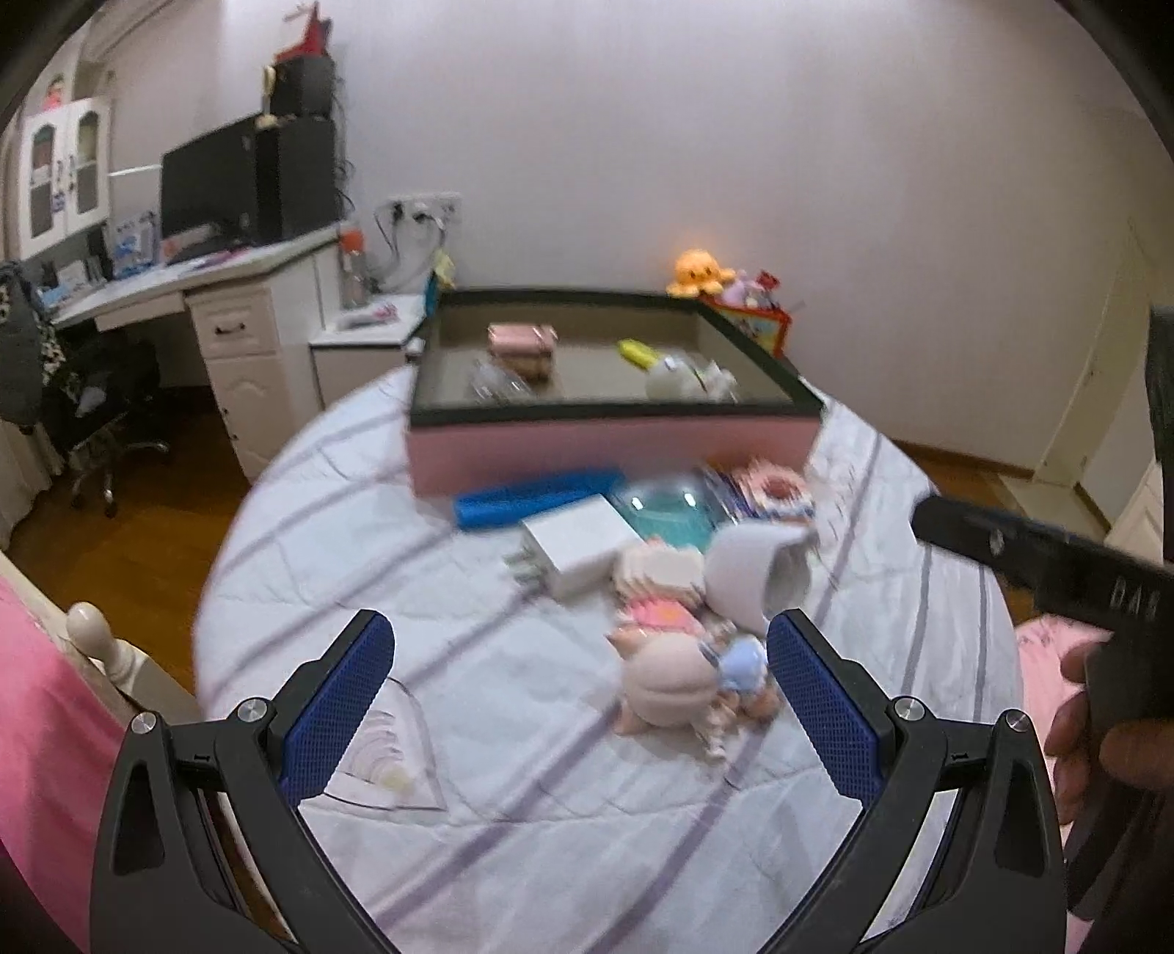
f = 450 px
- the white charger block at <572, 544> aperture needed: 2.1 inches
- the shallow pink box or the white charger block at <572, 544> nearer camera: The white charger block
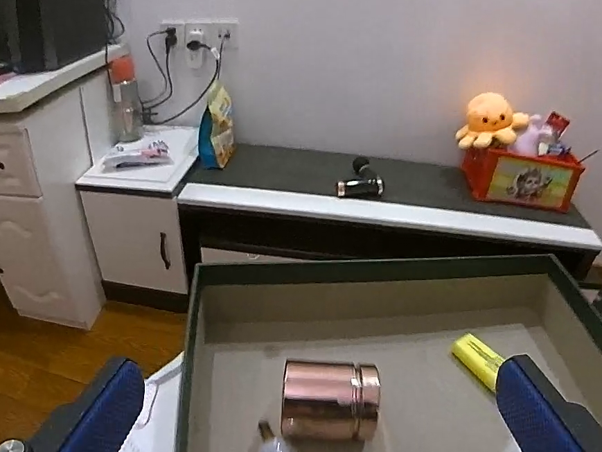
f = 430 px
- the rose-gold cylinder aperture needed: 2.0 inches
